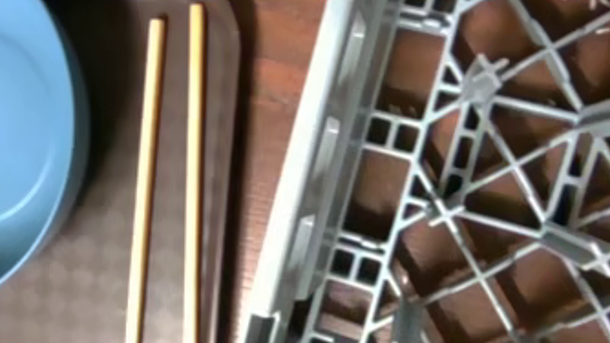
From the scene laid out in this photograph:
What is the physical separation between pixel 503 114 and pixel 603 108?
53 millimetres

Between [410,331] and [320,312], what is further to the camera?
[320,312]

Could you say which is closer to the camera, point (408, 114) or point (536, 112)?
point (536, 112)

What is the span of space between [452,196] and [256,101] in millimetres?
112

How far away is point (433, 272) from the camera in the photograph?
0.975 feet

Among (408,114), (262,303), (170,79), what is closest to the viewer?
(262,303)

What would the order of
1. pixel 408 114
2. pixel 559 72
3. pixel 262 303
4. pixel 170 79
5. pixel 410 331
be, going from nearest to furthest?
pixel 262 303 < pixel 410 331 < pixel 559 72 < pixel 408 114 < pixel 170 79

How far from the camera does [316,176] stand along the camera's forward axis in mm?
235

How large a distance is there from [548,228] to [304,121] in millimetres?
129

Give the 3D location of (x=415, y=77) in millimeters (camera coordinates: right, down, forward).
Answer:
(54, -46, 298)

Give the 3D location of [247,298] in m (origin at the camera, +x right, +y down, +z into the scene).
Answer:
(-0.031, 0.069, 0.316)

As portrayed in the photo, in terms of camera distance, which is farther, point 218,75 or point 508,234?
point 218,75

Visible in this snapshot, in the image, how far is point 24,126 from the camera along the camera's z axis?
0.34m

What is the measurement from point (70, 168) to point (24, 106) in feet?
0.25

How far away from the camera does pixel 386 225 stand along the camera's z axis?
30.0 centimetres

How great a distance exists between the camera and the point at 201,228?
316mm

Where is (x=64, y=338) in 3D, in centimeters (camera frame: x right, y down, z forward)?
(-14.2, 9.8, 33.7)

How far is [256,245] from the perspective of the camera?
316 millimetres

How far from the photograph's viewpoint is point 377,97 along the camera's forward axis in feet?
0.96

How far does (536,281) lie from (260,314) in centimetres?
14.7

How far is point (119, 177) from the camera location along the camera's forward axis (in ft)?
1.08

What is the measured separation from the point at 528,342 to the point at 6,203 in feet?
0.96

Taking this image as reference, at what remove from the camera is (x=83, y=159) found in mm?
309
